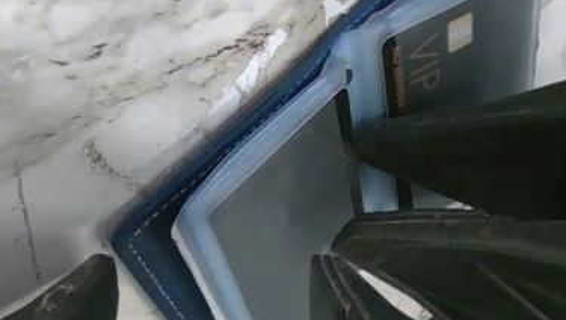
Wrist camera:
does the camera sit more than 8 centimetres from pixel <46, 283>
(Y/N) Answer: Y
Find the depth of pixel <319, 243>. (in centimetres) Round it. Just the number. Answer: 21
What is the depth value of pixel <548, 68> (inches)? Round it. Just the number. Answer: 12
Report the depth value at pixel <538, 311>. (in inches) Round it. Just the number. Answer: 7
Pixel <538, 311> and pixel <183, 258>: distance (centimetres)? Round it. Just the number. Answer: 10
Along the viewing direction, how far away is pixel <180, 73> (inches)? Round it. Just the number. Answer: 6
